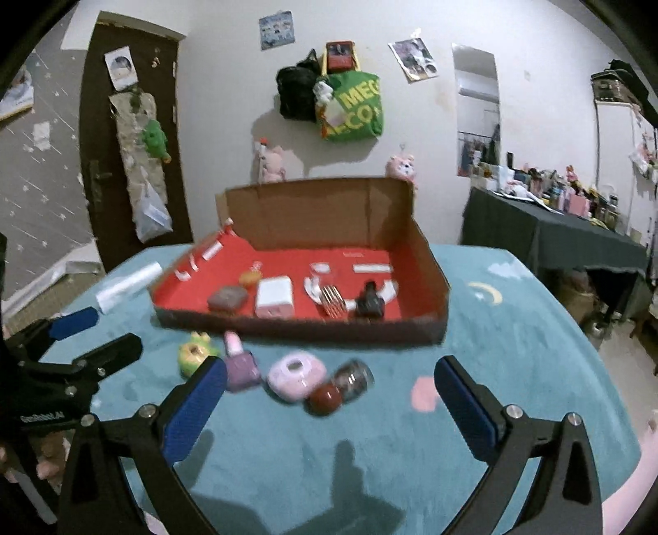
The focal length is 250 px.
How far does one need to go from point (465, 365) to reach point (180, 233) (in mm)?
1733

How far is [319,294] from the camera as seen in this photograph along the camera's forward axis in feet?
1.128

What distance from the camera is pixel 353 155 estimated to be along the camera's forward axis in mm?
1248

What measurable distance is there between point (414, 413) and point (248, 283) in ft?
0.915

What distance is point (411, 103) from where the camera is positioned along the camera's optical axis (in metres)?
1.048

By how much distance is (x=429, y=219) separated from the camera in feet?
4.505

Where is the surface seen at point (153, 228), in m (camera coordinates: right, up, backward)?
(-0.920, 0.297, -1.058)

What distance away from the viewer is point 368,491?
12.7 centimetres

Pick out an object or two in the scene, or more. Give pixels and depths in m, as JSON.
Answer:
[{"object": "pink round case", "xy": [296, 377], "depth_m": 0.199}, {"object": "cardboard box", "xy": [428, 329], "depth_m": 0.231}, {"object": "white plastic roll", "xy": [130, 286], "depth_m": 0.359}, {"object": "green frog toy", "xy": [193, 354], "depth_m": 0.212}, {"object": "purple bottle", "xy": [241, 364], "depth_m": 0.217}, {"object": "white block", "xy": [274, 303], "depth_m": 0.287}]

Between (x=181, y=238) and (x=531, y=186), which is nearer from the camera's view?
(x=531, y=186)

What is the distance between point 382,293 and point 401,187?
0.198m

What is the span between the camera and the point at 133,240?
1.032 m

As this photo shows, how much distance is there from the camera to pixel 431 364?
0.227 meters

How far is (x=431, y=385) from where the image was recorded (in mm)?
204

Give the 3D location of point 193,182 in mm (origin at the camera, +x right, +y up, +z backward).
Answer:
(-907, 686, -1411)

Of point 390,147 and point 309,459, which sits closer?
point 309,459

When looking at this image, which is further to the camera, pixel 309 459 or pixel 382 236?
pixel 382 236

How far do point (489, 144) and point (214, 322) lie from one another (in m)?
1.595
